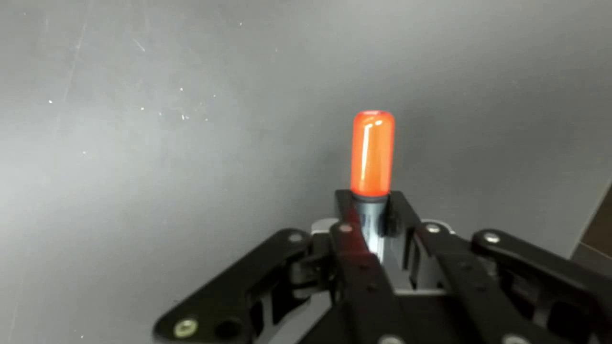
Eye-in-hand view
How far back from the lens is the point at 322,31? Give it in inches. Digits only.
8.8

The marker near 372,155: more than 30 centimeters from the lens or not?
nope

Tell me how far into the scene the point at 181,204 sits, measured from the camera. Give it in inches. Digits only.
9.8

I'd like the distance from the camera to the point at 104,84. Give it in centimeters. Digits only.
22.9

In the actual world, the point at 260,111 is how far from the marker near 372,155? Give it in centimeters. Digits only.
10.5

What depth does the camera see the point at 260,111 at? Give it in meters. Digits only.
0.234

